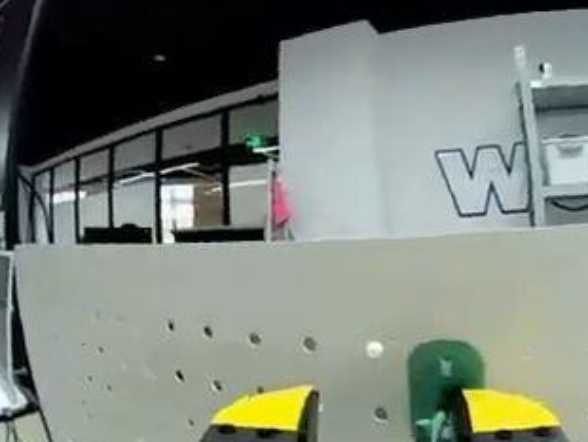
Question: Of the green hook at [446, 386] and point [122, 213], which has the smaller depth? Return JSON.
Answer: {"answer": "green hook at [446, 386]"}

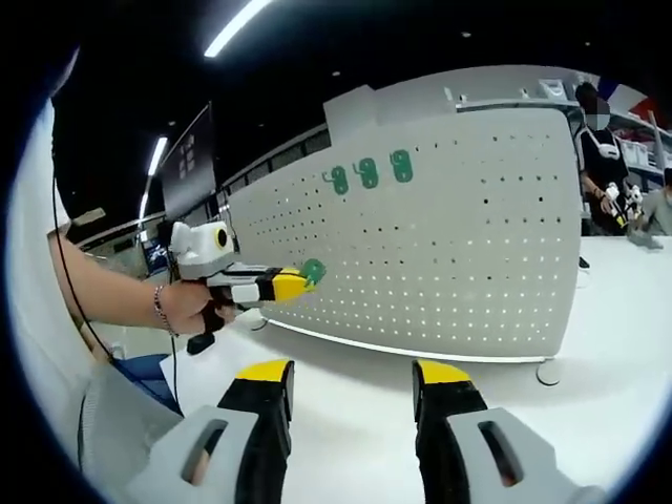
Question: Of the table at [357, 362] and point [257, 209], which has the smaller depth? Return JSON.
Answer: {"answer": "table at [357, 362]"}

